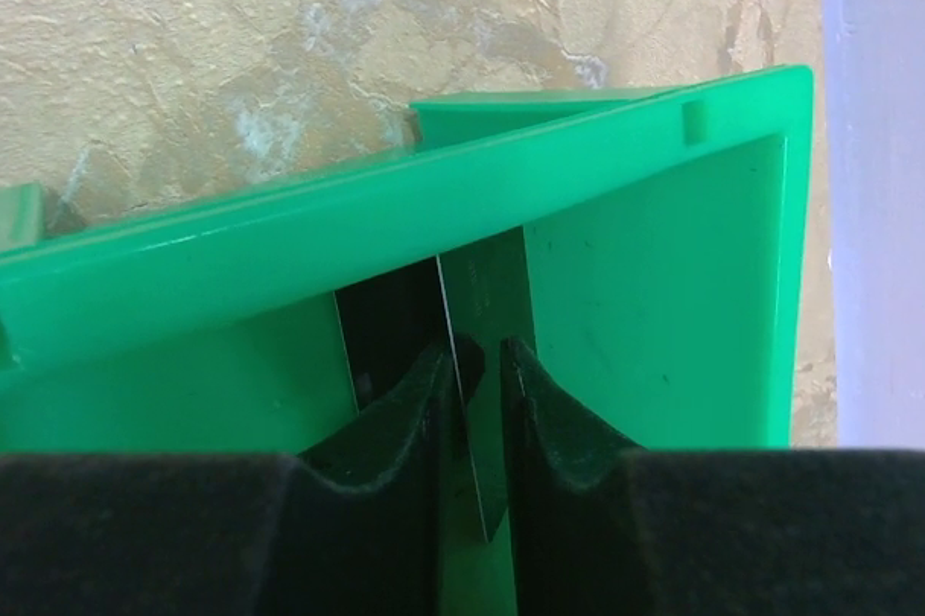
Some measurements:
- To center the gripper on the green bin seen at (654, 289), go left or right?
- Right.
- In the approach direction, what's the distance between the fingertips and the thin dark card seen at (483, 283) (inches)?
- 0.7 inches.
